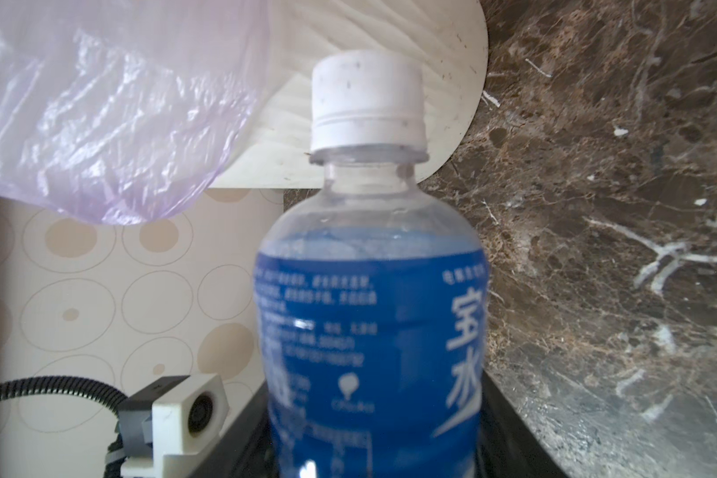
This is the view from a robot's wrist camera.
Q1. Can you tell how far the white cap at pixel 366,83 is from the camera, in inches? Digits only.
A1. 2.7

